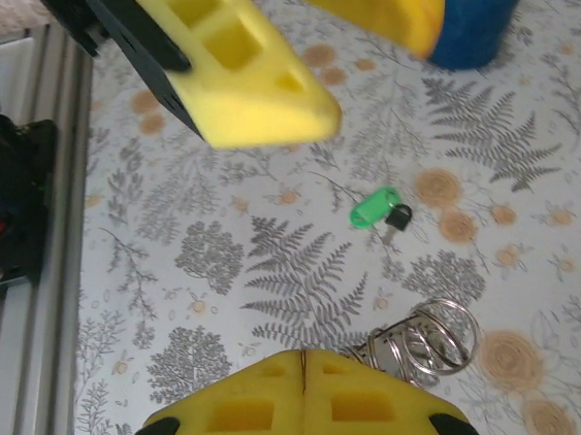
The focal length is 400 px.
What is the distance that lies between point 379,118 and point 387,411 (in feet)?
1.185

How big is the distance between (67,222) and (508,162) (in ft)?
1.354

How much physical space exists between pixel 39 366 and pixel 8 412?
3.5 cm

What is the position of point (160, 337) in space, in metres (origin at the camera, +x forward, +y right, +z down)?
(0.314, -0.101, 0.094)

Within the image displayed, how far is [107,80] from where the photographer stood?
1.613ft

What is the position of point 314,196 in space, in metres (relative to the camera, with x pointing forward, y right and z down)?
(0.361, 0.021, -0.019)

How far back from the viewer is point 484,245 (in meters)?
0.314

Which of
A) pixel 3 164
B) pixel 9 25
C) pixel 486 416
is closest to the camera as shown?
pixel 486 416

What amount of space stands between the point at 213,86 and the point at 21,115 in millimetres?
504

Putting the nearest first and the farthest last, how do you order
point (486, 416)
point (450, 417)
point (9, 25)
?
point (450, 417) → point (486, 416) → point (9, 25)

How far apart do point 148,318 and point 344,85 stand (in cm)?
30.0

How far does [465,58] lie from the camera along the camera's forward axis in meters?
0.398

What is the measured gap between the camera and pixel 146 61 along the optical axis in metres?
0.096

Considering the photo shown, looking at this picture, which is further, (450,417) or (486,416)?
(486,416)

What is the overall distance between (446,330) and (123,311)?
252mm

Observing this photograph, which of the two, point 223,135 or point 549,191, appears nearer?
point 223,135

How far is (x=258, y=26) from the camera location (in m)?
0.092

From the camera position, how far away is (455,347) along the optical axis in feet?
0.913

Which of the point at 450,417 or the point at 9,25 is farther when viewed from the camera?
the point at 9,25

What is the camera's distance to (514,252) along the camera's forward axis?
0.307 m

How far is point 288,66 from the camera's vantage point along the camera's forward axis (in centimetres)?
9.3

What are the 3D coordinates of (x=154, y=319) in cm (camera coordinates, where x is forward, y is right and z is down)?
(32.3, -10.9, 8.1)

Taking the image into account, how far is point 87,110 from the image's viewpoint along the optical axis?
0.472 meters
